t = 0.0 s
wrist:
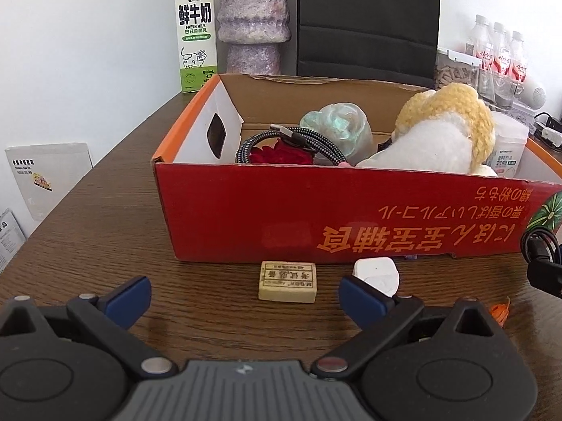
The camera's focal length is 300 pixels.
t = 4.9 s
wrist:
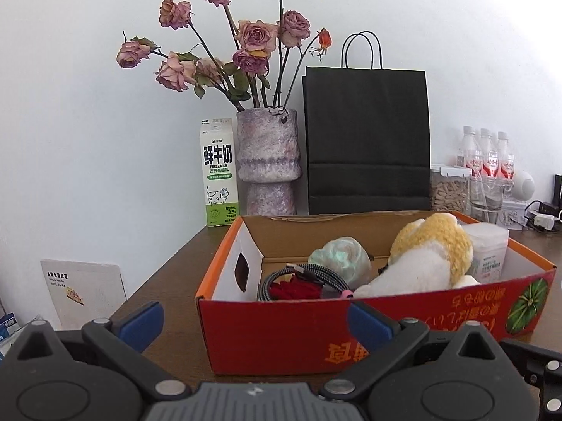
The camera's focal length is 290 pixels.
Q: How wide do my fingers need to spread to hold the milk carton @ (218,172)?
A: 6.9 centimeters
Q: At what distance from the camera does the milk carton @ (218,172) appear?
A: 59.3 centimeters
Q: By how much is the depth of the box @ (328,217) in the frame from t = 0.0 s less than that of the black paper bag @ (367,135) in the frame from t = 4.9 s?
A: 35.9 centimeters
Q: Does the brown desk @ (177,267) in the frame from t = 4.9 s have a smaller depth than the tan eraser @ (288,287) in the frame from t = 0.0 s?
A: No
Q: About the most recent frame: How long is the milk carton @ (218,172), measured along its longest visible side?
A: 23.3 centimeters
